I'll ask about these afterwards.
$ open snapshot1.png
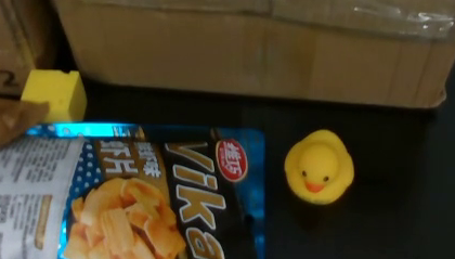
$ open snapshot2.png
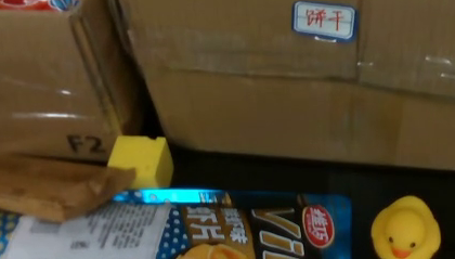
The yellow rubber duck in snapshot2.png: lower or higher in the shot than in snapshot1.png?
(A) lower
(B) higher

A

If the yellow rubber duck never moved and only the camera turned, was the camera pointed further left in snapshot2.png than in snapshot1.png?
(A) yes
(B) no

A

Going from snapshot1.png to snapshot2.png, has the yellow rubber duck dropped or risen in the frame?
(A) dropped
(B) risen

A

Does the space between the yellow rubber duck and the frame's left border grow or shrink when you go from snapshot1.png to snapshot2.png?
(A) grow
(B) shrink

A

